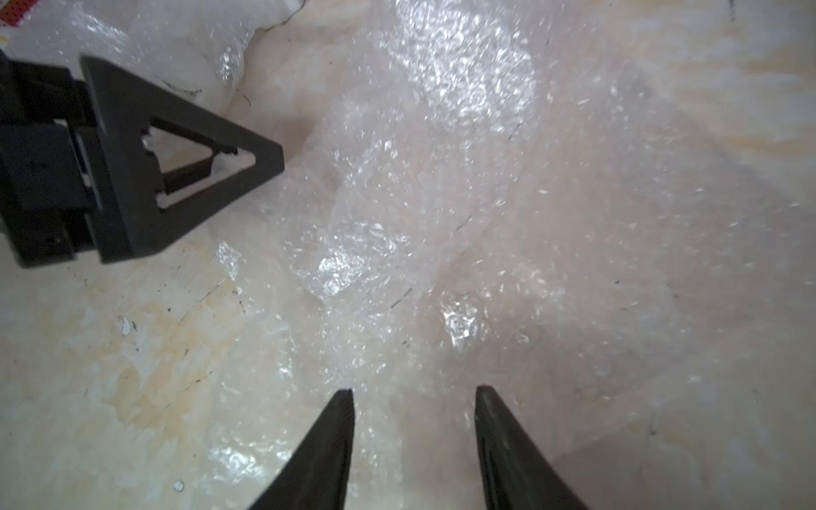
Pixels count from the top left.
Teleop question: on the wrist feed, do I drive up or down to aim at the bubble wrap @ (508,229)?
up
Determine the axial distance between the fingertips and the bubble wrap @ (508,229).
9.1 cm
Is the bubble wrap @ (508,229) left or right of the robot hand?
right
